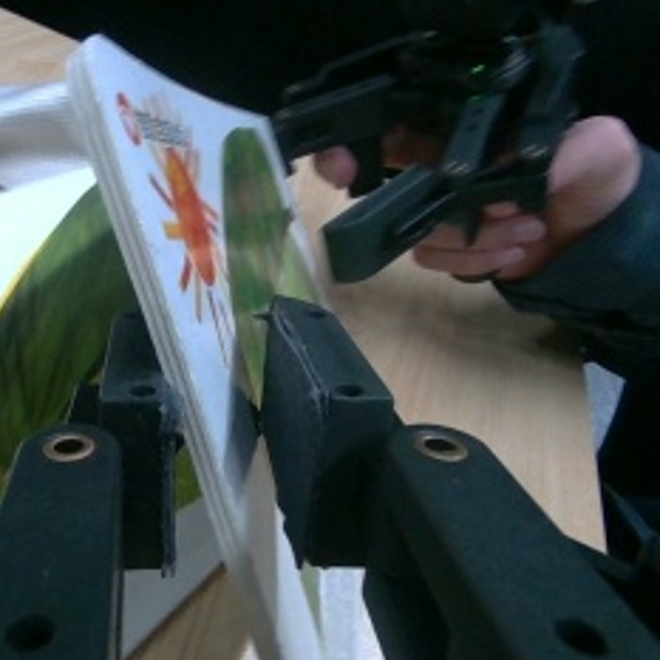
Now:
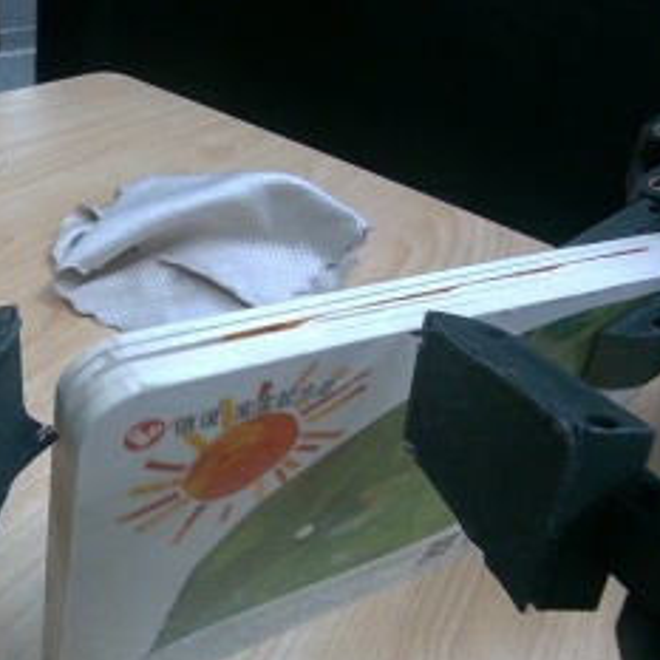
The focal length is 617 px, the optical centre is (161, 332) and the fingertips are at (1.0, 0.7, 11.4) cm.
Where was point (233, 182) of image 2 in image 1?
[42, 91]
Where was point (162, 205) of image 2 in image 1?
out of view
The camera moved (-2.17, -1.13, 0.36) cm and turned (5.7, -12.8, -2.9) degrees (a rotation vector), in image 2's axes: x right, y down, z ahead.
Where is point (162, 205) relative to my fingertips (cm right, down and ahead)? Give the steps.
Match in image 1: out of view, so can't triangulate
Depth ≈ 30.8 cm
Right of the camera = (x − centre x) × depth ÷ focal length = (162 − 161) × 30.8 ÷ 617 = 0.0 cm
Down from the camera = (y − centre y) × depth ÷ focal length = (205 − 332) × 30.8 ÷ 617 = -6.3 cm
Offset = (right, down, depth) − fingertips = (0.0, -6.3, 30.8) − (1.0, 0.7, 11.4) = (-1.0, -7.0, 19.4) cm
Between the fingers? no
